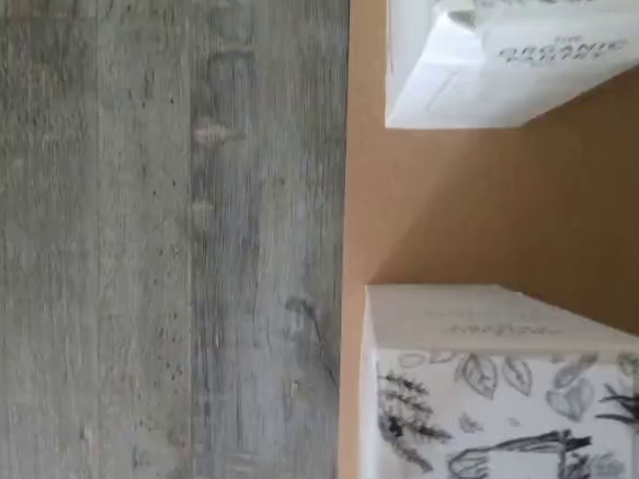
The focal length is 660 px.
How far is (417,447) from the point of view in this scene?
0.144 meters

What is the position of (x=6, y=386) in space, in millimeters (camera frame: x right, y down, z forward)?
(-188, 88, 405)

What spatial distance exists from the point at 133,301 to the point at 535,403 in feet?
0.998

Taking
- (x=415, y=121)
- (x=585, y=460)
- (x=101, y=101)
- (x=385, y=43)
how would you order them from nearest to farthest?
1. (x=585, y=460)
2. (x=415, y=121)
3. (x=385, y=43)
4. (x=101, y=101)

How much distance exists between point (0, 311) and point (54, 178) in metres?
0.086

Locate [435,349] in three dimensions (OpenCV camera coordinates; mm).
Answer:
(26, 24, 147)

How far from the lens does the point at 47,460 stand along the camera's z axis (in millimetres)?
406

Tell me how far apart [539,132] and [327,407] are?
7.98 inches

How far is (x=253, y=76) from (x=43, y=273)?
0.564ft

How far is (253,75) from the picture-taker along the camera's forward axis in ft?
1.302

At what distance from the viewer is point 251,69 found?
15.62 inches

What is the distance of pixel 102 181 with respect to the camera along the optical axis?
1.310 ft

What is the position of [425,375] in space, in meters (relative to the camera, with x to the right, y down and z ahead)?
(0.023, 0.030, 0.145)

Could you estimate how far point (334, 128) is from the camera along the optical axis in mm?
397

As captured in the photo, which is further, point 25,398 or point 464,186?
point 25,398

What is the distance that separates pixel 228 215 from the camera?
399mm

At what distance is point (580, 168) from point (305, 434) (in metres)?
0.221

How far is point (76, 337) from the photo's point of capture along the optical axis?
403 millimetres

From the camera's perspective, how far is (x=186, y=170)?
0.399m

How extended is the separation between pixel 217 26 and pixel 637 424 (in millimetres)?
330

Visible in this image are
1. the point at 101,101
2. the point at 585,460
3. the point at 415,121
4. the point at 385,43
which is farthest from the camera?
the point at 101,101

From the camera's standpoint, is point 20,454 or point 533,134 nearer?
point 533,134
